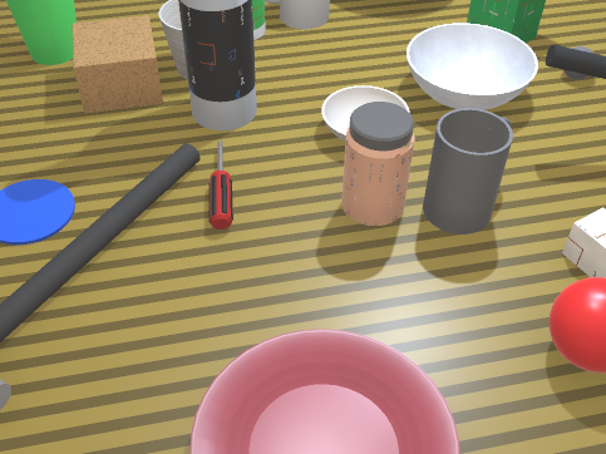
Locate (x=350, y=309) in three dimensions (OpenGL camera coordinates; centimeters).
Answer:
(4.3, -7.4, -66.2)

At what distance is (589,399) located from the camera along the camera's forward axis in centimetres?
60.0

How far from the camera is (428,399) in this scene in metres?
0.578

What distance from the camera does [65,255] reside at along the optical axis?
2.197ft

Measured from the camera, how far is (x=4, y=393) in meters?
0.583

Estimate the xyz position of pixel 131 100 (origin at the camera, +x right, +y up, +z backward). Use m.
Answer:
(-0.201, 0.148, -0.860)

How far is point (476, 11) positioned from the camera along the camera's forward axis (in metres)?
0.954

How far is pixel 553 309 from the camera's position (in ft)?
1.998

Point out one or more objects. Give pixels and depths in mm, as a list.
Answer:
- box [116, 64]: 822 mm

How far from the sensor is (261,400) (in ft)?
1.930

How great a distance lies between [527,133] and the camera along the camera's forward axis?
0.841m

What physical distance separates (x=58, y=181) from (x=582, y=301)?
0.529m
